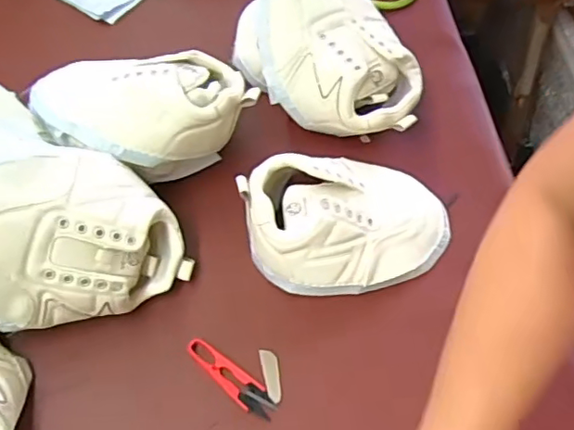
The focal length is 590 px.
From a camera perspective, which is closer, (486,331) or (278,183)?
(486,331)

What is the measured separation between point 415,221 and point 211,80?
0.270m

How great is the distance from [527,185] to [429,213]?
0.831ft

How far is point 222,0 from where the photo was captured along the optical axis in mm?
878

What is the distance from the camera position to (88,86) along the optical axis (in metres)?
0.615

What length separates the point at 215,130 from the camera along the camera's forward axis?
0.599 meters

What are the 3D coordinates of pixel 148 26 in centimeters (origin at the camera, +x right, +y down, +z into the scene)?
(-20.4, -27.9, 86.6)

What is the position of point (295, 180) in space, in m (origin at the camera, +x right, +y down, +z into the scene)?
(0.009, -0.037, 0.619)

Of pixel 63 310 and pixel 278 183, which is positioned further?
pixel 278 183

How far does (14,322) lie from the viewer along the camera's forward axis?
1.714ft

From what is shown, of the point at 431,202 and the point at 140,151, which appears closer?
the point at 140,151

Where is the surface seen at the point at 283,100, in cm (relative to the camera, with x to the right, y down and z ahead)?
(-0.4, -13.0, 66.4)

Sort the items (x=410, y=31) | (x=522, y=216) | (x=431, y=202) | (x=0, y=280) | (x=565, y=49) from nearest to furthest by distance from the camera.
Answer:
(x=522, y=216) < (x=0, y=280) < (x=431, y=202) < (x=410, y=31) < (x=565, y=49)

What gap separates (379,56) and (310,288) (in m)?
0.267

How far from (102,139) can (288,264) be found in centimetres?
22.0

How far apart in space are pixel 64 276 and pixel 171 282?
0.355ft

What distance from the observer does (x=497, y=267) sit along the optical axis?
1.259 ft

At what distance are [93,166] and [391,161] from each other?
12.68 inches

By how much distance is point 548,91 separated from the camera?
1.380 metres

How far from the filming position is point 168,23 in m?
0.880

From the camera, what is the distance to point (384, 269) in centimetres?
59.1

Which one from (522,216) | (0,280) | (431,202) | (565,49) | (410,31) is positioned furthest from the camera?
(565,49)

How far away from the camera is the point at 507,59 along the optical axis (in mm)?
1474
